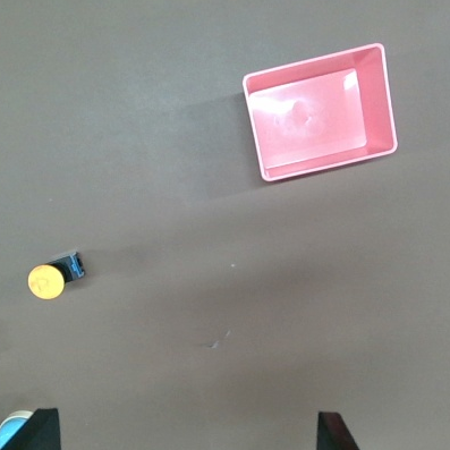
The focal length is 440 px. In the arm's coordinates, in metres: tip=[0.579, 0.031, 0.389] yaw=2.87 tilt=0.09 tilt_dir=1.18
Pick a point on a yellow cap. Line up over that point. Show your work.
Yellow cap: at (45, 281)
Where the gripper would land: (212, 248)
Error right in the picture ≈ -0.178 m
Error up in the picture ≈ -0.020 m
Picture right, in the arm's axes = (cos(yaw), sin(yaw)) = (cos(2.87), sin(2.87)) = (-0.963, 0.268)
Picture up, in the arm's axes = (-sin(yaw), cos(yaw)) = (-0.268, -0.963)
Move = error right × picture right + error up × picture up = -0.178 × (-0.963, 0.268) + (-0.020) × (-0.268, -0.963) = (0.177, -0.028) m
Target = tip + move = (0.579, 0.031) + (0.177, -0.028) = (0.756, 0.003) m
Distance to move = √(0.177² + (-0.028)²) = 0.179 m
Lined up to begin with (within 0.02 m)? 0.179 ≥ 0.02, so no
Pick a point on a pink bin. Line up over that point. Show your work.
Pink bin: at (321, 111)
Where the gripper would land: (212, 248)
Error right in the picture ≈ 0.130 m
Error up in the picture ≈ 0.161 m
Picture right, in the arm's axes = (cos(yaw), sin(yaw)) = (cos(2.87), sin(2.87)) = (-0.963, 0.268)
Picture up, in the arm's axes = (-sin(yaw), cos(yaw)) = (-0.268, -0.963)
Move = error right × picture right + error up × picture up = 0.130 × (-0.963, 0.268) + 0.161 × (-0.268, -0.963) = (-0.168, -0.120) m
Target = tip + move = (0.579, 0.031) + (-0.168, -0.120) = (0.411, -0.089) m
Distance to move = √((-0.168)² + (-0.120)²) = 0.206 m
Lined up to begin with (within 0.02 m)? 0.206 ≥ 0.02, so no
